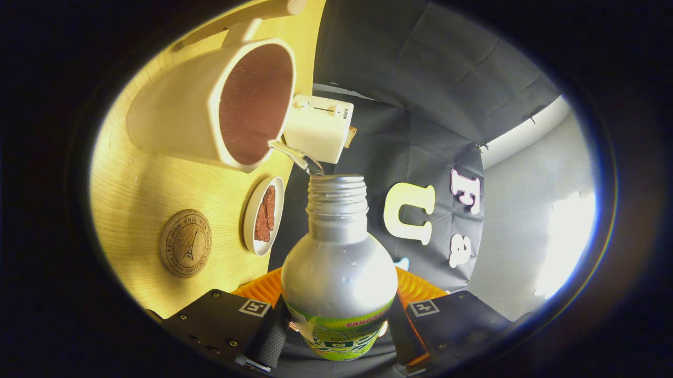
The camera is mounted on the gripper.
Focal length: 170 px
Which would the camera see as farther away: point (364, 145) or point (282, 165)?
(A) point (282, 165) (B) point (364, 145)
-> B
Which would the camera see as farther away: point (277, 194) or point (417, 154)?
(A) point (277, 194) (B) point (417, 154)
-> B
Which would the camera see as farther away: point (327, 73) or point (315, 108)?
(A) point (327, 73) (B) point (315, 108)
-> A
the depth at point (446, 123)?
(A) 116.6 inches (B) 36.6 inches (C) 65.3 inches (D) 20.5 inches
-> B
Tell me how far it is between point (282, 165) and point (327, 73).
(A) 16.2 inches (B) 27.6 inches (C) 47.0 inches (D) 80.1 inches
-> B
